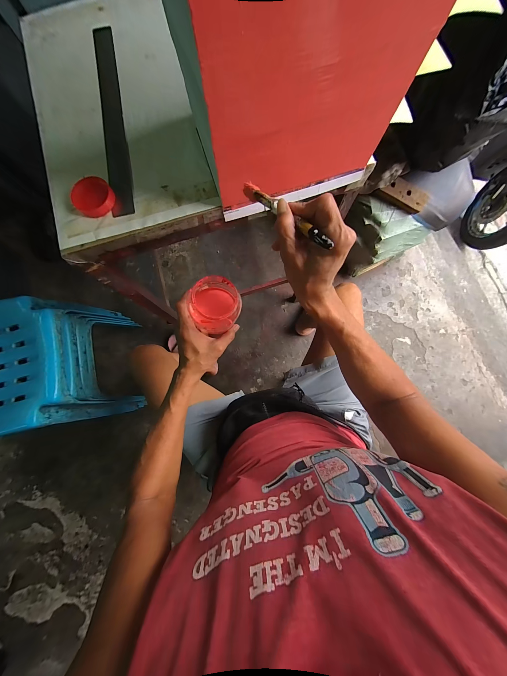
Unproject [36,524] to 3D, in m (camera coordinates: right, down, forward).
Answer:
(-1.073, 0.920, 1.076)

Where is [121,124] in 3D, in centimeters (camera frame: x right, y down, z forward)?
(-26.5, -42.7, 43.7)

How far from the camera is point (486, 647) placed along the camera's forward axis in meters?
0.119

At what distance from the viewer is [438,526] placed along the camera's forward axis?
17.1 centimetres

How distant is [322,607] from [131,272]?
1.435 metres

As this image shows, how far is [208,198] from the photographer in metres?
0.405

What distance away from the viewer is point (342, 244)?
228 mm

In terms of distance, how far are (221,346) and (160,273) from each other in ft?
2.486

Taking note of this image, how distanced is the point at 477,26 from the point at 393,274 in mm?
811

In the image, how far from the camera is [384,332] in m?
1.153

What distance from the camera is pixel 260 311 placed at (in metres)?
1.160

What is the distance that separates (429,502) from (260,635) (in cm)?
16.4

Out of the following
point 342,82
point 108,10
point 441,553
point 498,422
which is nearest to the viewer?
point 441,553

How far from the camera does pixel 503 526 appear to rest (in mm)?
158

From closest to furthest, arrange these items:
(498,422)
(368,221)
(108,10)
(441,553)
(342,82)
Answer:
1. (441,553)
2. (342,82)
3. (108,10)
4. (368,221)
5. (498,422)

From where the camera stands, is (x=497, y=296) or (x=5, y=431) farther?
(x=497, y=296)

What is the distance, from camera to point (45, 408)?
0.593 metres

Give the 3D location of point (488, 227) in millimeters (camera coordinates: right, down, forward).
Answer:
(1828, -862, 1694)

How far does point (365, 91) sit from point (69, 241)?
521 mm

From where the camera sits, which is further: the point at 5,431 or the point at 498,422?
the point at 498,422

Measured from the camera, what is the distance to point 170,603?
185 mm

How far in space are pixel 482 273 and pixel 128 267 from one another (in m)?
2.544

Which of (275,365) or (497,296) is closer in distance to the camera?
(275,365)
